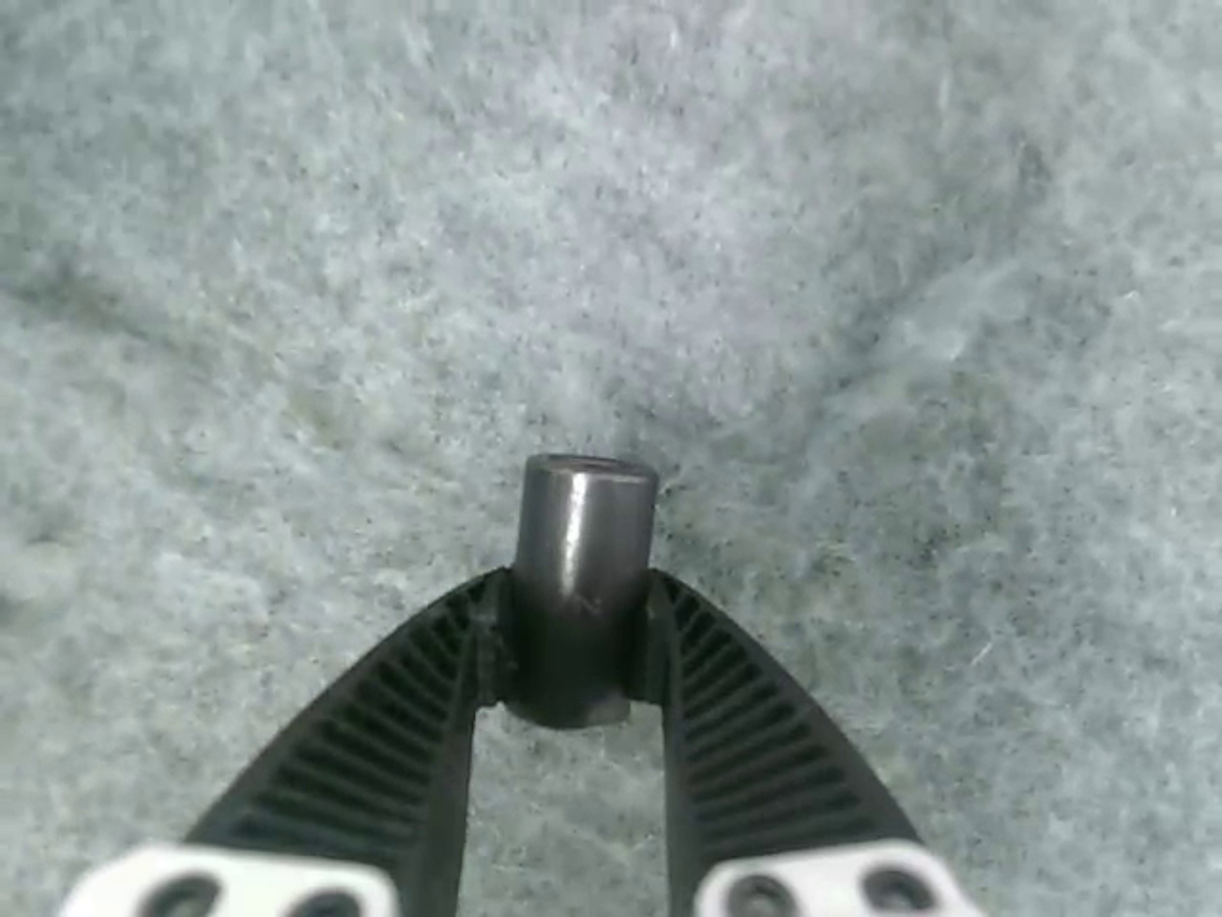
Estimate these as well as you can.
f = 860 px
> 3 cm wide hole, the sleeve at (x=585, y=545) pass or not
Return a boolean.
True
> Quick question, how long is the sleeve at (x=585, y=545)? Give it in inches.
1.5 in.
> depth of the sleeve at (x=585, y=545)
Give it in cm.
12.0 cm.
